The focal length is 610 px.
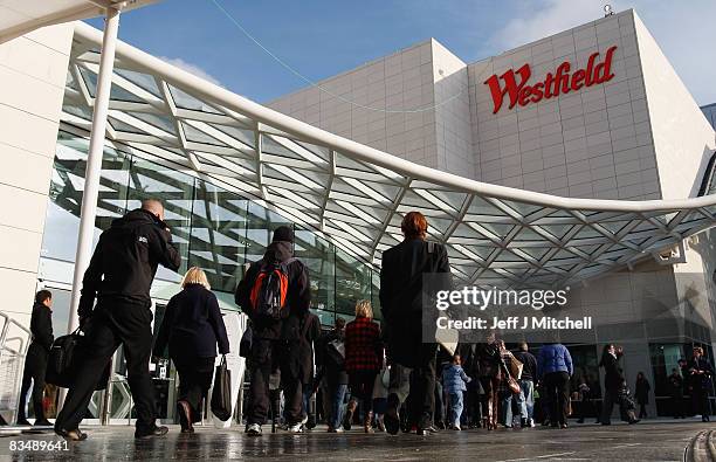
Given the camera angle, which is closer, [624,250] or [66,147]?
[66,147]

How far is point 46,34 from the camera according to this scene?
7.36 meters

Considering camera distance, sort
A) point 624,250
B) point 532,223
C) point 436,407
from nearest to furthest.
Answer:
1. point 436,407
2. point 532,223
3. point 624,250

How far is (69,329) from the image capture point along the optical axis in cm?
584

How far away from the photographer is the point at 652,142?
26078 mm

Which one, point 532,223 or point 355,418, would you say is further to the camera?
point 532,223

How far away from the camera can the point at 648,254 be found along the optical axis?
23.8m

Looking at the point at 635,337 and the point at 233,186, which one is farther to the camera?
the point at 635,337

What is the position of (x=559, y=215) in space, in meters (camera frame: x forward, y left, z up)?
(19.31, -6.36, 0.48)

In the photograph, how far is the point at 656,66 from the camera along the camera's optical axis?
29312mm

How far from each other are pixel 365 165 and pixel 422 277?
10.2 meters

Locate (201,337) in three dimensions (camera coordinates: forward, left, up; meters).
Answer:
(5.71, 1.46, -0.99)

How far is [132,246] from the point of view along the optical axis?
4348mm

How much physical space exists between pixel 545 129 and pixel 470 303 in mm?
12732

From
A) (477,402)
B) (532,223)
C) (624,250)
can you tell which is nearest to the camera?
(477,402)

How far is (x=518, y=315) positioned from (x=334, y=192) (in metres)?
10.5

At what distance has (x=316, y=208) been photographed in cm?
1850

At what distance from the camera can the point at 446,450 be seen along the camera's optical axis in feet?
10.6

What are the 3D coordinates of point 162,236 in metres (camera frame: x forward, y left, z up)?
(4.52, 1.45, -0.04)

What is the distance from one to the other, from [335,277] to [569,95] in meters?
16.1

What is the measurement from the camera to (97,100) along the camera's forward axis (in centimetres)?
652

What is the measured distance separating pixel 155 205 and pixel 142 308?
0.87 meters

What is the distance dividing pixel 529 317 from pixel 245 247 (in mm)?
12260
